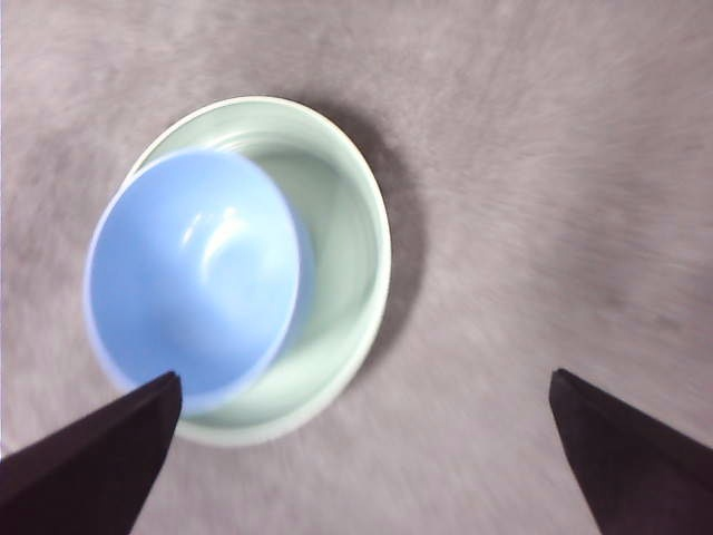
the green plate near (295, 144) side relative to gripper (left/right): left
fingertips → the blue bowl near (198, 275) (m): 0.216
camera range to the green plate (m): 0.307
EE vertical move in image to aim at the green plate: up
